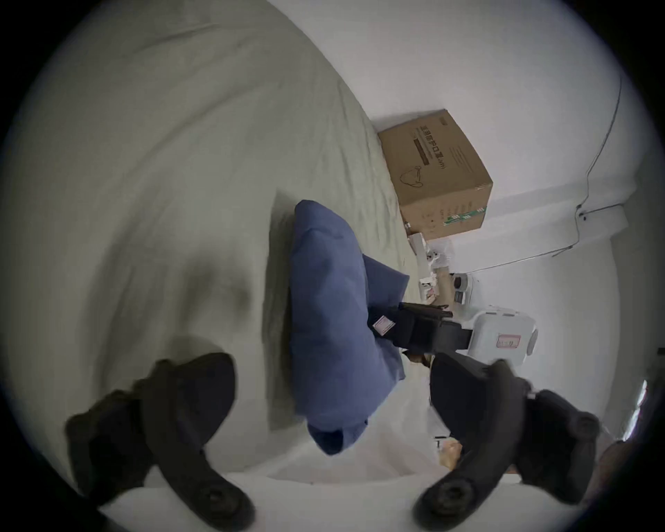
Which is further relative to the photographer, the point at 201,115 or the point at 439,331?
the point at 439,331

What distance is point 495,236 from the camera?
2179 millimetres

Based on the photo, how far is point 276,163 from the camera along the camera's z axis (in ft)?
0.532

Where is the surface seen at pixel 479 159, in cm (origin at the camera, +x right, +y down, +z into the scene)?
(72.5, -53.2, 70.6)

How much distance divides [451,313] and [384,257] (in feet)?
0.776

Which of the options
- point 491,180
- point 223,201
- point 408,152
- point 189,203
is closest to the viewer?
point 189,203

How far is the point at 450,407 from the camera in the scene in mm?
61

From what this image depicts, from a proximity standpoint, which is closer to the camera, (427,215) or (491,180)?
(491,180)

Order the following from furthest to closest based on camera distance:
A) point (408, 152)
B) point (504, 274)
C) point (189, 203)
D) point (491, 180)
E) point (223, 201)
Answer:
point (504, 274)
point (408, 152)
point (491, 180)
point (223, 201)
point (189, 203)

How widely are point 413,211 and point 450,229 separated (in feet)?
1.289

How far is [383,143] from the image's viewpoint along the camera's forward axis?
3.350ft

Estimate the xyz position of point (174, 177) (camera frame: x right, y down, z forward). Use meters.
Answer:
(-0.089, -0.050, 0.080)

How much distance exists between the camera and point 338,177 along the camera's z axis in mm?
287

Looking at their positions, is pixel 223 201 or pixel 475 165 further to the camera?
pixel 475 165

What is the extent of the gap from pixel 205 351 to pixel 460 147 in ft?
3.954

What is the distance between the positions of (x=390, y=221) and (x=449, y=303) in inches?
61.41

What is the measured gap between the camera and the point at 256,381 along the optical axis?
0.101 meters

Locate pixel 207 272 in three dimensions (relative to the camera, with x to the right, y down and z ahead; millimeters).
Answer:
(-68, 3, 93)

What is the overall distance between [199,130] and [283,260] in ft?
0.387

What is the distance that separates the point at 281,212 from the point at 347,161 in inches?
10.10

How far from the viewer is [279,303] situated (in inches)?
5.32

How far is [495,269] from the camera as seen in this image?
2.496 meters

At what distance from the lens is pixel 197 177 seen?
9.3cm
